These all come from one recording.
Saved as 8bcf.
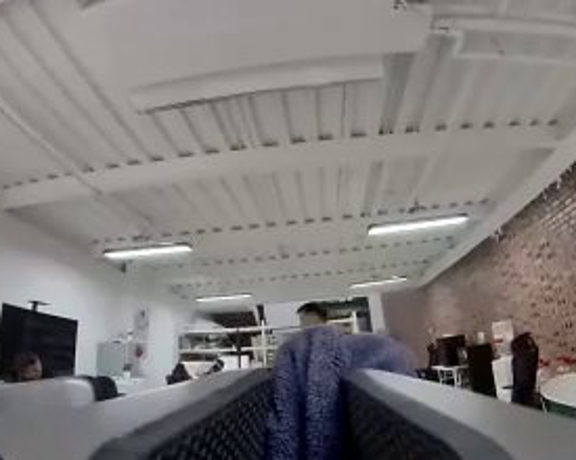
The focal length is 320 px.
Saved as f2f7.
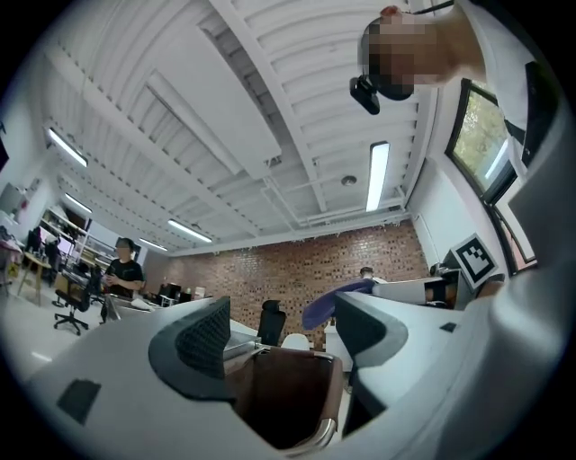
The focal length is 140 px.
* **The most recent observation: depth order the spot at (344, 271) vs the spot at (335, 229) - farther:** spot at (335, 229)
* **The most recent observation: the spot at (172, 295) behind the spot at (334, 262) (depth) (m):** 1.11
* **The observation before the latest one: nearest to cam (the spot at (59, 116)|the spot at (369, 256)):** spot at (59, 116)
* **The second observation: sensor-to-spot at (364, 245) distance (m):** 2.45
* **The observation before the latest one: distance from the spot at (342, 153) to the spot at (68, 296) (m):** 4.00
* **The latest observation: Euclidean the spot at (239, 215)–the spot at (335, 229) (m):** 2.13
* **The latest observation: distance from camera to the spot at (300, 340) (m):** 1.82
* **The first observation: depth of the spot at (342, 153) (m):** 2.56
